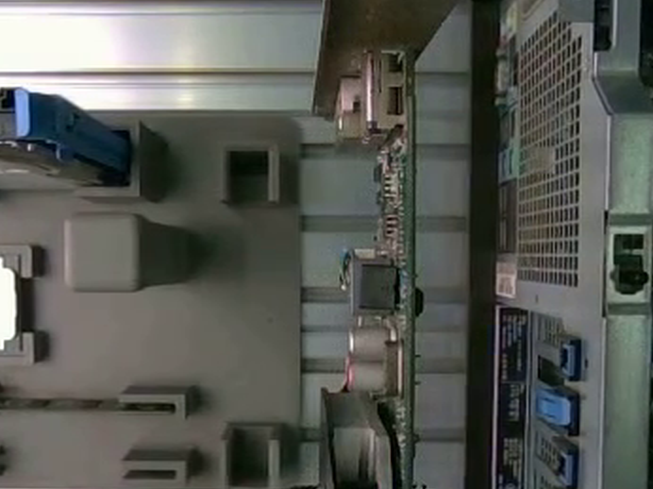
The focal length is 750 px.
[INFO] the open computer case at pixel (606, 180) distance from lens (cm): 24.8
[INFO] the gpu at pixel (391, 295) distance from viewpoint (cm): 14.2
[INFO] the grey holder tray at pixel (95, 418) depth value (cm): 40.8
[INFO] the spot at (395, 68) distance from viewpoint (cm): 14.1
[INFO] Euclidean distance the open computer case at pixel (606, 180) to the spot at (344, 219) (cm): 18.7
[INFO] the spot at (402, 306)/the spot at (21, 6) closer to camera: spot at (402, 306)
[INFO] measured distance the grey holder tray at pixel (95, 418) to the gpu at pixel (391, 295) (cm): 31.3
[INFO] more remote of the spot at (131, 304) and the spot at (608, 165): spot at (131, 304)
